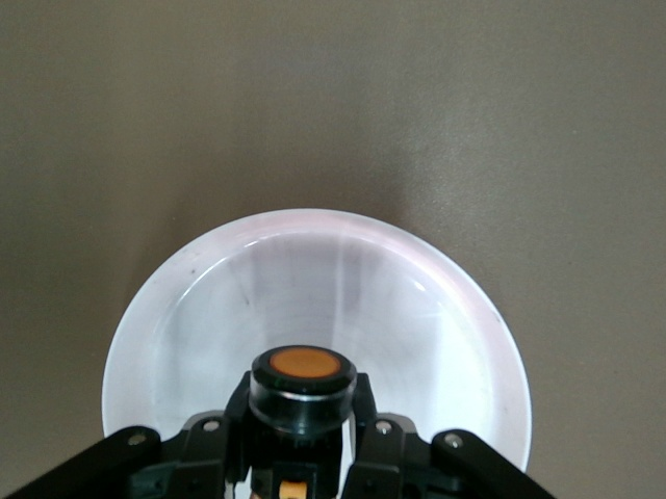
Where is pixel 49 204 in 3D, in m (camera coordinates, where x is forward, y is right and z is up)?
(0.188, -0.135, 0.022)

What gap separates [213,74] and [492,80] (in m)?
0.121

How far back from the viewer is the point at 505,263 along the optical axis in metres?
0.179

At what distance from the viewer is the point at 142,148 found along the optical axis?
0.597 ft

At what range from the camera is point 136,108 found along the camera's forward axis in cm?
18.0

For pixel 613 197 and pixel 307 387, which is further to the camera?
pixel 613 197

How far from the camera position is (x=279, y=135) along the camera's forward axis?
178 mm

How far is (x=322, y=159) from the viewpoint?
0.178m

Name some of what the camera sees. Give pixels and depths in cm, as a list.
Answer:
- orange switch (304, 391): 12.2 cm
- plate (312, 282): 17.9 cm

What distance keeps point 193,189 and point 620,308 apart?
19.9 centimetres

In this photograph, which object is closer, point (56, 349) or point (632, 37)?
point (632, 37)

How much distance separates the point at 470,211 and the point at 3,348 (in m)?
0.234

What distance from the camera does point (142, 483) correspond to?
0.336 ft

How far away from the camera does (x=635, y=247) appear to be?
0.572 feet

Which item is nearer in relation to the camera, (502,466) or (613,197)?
(502,466)

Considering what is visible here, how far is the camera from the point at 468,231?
17.8 centimetres

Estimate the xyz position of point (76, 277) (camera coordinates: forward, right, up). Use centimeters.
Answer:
(19.1, -12.4, -1.2)

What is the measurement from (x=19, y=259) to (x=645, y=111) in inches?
11.42
